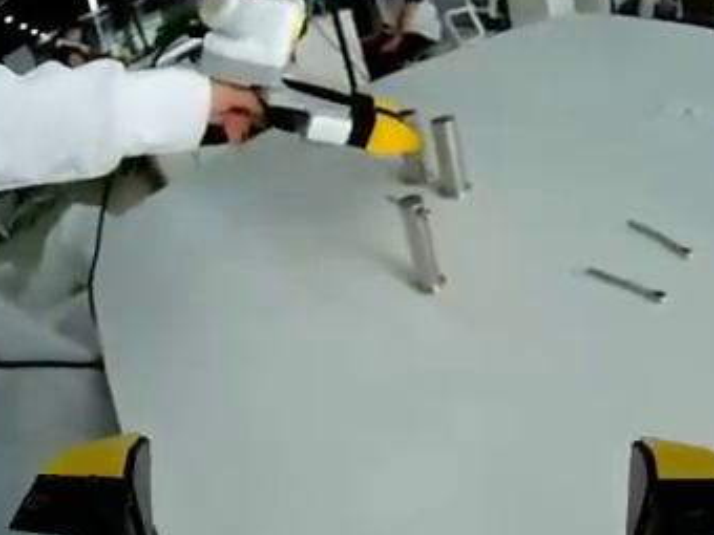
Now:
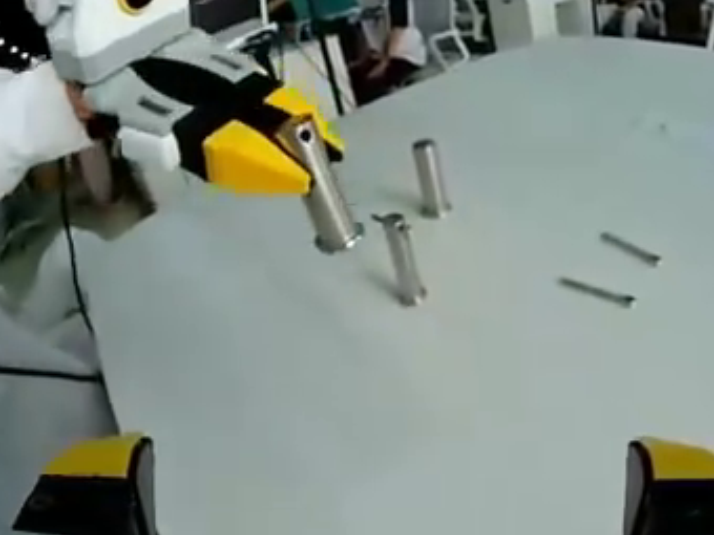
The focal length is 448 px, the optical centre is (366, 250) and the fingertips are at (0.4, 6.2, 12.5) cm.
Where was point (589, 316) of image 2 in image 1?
[612, 309]
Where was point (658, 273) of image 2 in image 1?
[688, 266]
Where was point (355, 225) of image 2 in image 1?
[371, 206]
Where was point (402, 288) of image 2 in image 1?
[419, 275]
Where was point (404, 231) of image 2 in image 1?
[422, 215]
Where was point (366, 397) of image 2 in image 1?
[379, 392]
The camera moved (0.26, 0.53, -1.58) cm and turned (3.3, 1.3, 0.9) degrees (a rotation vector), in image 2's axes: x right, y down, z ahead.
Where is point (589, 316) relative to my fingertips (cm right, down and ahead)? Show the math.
In image 1: (612, 309)
Lens distortion: large, but it mostly cancels out here
Corrected for the turn = (612, 309) rotated by (-3.3, -1.3, -0.9) degrees = (602, 331)
Shift in y = 331 − 316 = 15 px
Pixels from centre = 331 − 250 = 81 px
Depth = (focal length × move down − pixels from centre × move ahead) / shift = (448 × 0.53 − 81 × (-1.58)) / 15 = (237.44 − (-127.98)) / 15 = 365.42 / 15 = 24.4 cm
Right of the camera ≈ 13.5 cm
Down from the camera ≈ 4.0 cm
From the fingertips = (right, down, depth) − fingertips = (13.5, 4.0, 24.4) − (0.4, 6.2, 12.5) = (13.1, -2.2, 11.9) cm
Would closing now pinch that exact spot? no
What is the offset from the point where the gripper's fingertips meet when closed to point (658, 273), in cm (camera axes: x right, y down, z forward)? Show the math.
In image 1: (688, 266)
Lens distortion: too large to triangulate
Estimated depth ≈ 24.9 cm
Right of the camera ≈ 19.1 cm
Down from the camera ≈ 1.5 cm
From the fingertips = (right, down, depth) − fingertips = (19.1, 1.5, 24.9) − (0.4, 6.2, 12.5) = (18.7, -4.7, 12.4) cm
Would closing now pinch that exact spot? no
